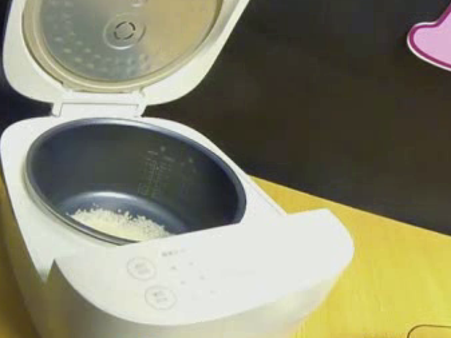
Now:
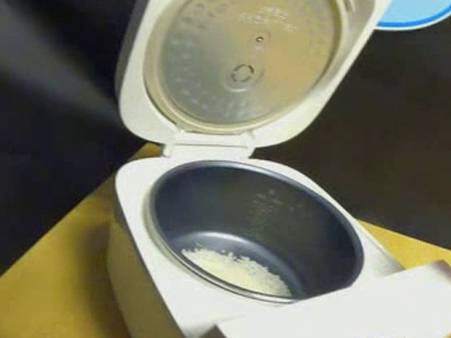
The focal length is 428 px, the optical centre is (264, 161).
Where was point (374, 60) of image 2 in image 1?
[266, 18]
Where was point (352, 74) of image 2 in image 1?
[242, 30]
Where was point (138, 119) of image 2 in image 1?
[24, 80]
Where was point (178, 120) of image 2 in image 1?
[64, 80]
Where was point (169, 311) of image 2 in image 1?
[30, 253]
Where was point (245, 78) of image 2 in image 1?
[128, 35]
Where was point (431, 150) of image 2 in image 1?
[333, 108]
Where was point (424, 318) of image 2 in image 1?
[295, 262]
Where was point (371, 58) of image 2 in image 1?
[262, 15]
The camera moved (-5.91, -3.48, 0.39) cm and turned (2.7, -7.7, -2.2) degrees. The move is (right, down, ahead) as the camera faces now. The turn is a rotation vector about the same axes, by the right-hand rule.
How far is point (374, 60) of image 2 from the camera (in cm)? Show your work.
Match in image 1: (266, 18)
Lens distortion: too large to triangulate
Estimated depth: about 51.9 cm
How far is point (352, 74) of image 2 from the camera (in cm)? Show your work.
Match in image 1: (242, 30)
Lens distortion: too large to triangulate
Estimated depth: about 53.8 cm
